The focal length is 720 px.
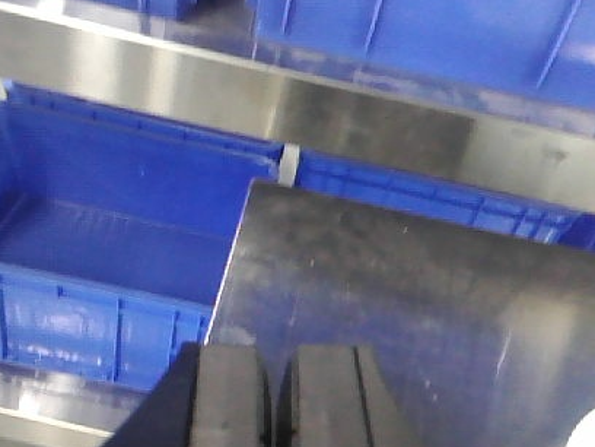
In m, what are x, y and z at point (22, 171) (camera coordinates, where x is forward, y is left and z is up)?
(1.084, 0.418, 0.079)

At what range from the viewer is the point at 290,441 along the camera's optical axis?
9.5 centimetres

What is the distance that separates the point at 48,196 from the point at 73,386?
0.356 meters

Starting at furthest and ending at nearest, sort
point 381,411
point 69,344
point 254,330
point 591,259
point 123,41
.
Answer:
point 69,344, point 591,259, point 123,41, point 254,330, point 381,411

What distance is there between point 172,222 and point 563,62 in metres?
0.699

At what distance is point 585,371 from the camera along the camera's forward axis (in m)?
0.484

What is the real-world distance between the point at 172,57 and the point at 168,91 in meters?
0.026

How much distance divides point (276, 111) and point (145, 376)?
471mm

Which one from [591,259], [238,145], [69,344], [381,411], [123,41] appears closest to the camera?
[381,411]

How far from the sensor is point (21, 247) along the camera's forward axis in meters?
1.022

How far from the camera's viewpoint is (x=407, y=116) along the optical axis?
50.8 centimetres

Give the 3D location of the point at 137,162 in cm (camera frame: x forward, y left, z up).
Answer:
(105.5, 23.5, 8.9)

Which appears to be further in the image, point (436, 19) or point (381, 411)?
point (436, 19)

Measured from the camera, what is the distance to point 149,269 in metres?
1.039

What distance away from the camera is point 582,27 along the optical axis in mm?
529

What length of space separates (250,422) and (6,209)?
1.070m

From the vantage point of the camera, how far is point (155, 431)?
9.1cm

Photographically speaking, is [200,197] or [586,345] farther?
[200,197]

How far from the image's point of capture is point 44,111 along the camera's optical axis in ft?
3.341

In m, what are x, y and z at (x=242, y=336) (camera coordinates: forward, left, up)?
(0.443, 0.034, -0.070)

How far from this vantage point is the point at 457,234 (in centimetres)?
56.5

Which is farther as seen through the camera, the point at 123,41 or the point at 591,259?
the point at 591,259

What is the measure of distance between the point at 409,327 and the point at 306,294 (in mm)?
70
